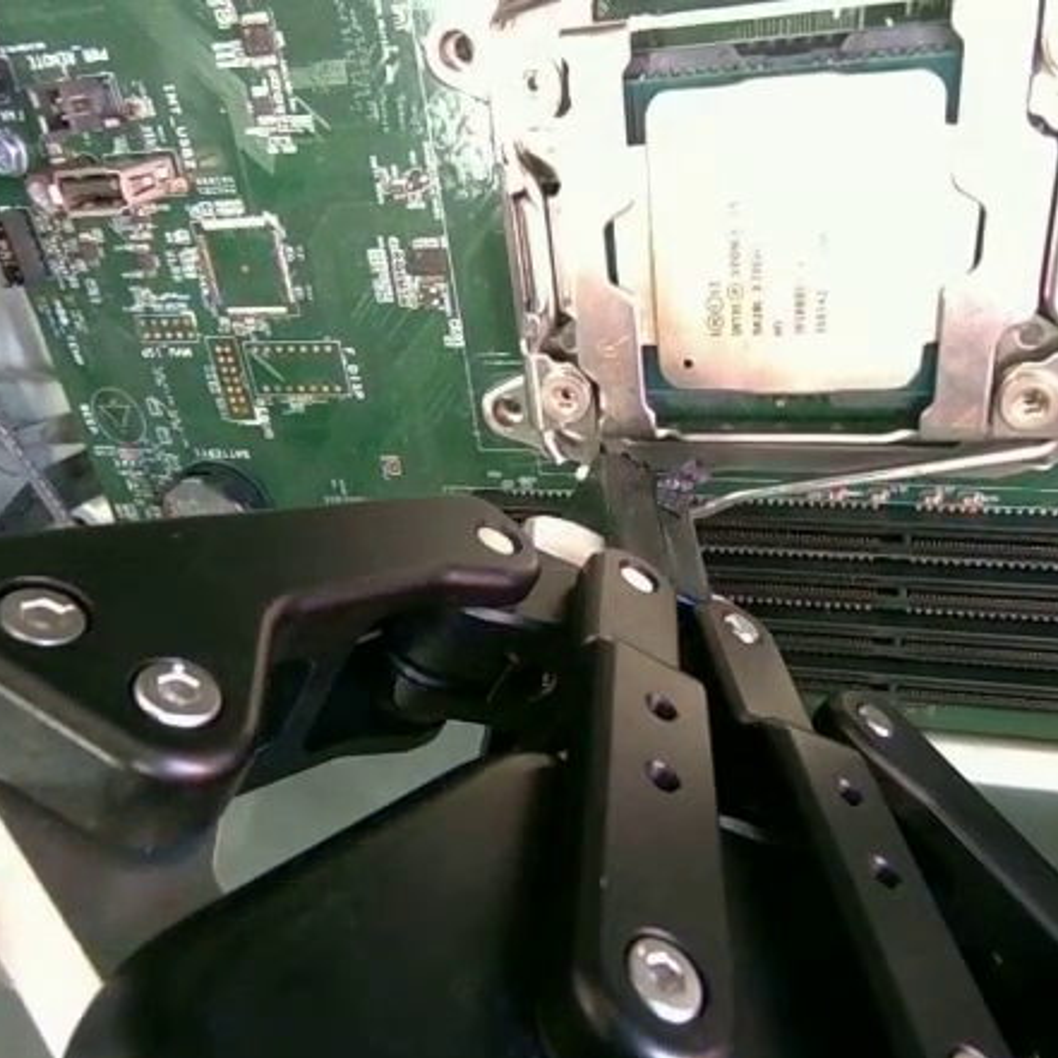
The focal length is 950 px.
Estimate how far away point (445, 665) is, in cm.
11.1
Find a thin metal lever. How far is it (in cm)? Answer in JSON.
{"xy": [876, 481], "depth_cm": 15.1}
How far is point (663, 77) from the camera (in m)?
0.126
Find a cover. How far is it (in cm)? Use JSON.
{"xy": [567, 241], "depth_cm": 14.0}
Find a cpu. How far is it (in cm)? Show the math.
Position in the image: (814, 229)
Edges: (798, 75), (798, 392)
Size in the image = 392 − 75 = 317 px
True size ≈ 4.2 cm
Distance from the camera = focal length × true size / size in the image = 950 × 4.2 / 317 = 12.6 cm
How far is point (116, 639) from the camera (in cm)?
7.5
